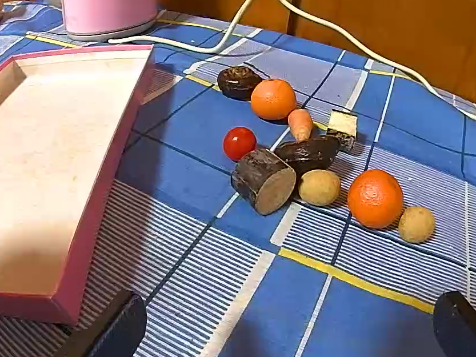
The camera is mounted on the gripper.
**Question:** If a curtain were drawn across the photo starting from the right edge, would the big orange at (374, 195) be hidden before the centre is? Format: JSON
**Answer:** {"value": "yes"}

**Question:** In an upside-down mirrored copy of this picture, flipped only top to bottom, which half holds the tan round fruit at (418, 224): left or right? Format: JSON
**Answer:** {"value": "right"}

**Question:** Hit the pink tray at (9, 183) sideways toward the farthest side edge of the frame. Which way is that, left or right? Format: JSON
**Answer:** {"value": "right"}

